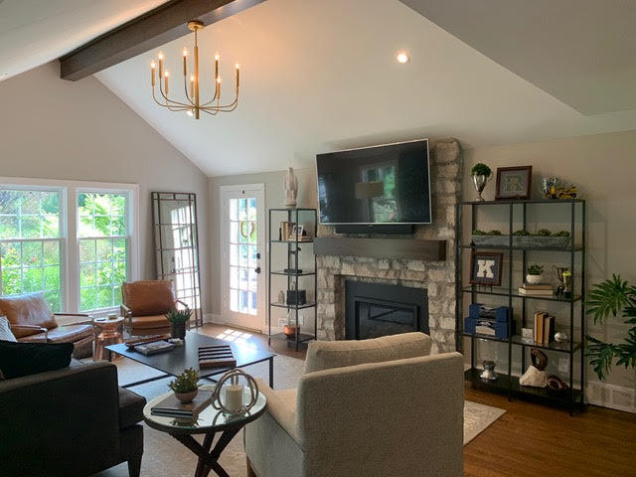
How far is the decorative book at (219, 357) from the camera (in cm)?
387.7
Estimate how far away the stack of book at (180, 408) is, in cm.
254.5
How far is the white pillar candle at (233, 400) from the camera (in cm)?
249.0
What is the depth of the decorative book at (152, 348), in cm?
412.7
